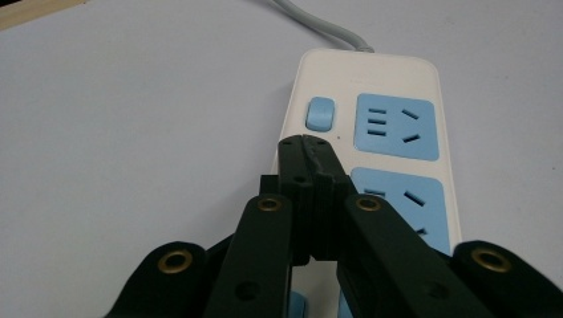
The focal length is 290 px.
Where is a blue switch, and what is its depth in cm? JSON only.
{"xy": [320, 114], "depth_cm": 12.9}
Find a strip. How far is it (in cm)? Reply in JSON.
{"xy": [371, 80], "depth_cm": 14.3}
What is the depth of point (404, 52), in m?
0.198
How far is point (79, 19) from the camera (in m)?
0.237
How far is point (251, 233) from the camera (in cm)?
6.2
